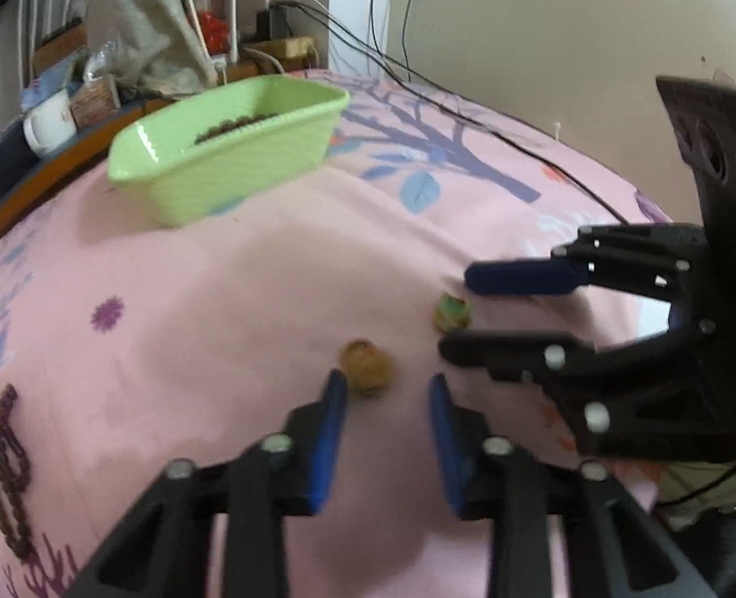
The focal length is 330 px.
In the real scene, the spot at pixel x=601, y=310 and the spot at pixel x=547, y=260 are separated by 57 millimetres, point to point.
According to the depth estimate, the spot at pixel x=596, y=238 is 132 millimetres from the camera.
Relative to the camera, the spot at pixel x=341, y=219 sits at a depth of 187 millimetres.
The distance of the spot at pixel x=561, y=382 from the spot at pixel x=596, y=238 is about 90 millimetres.
